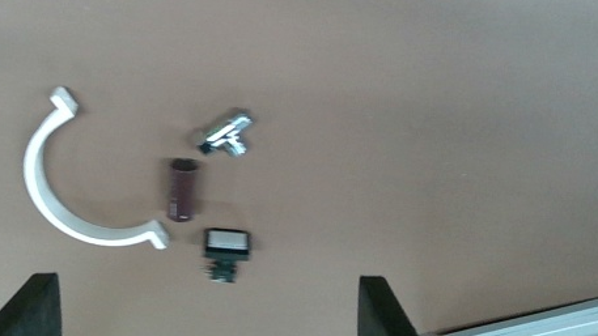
The camera sees the black switch at (227,251) at a depth of 0.535 m.
For the fingers to line up with the white clip at (47,200), the hand should shift 0.193 m left.
The dark cylinder at (182,190) lies to the gripper's left.
Right now, the metal fitting at (227,134) is 0.341 m from the gripper tips.
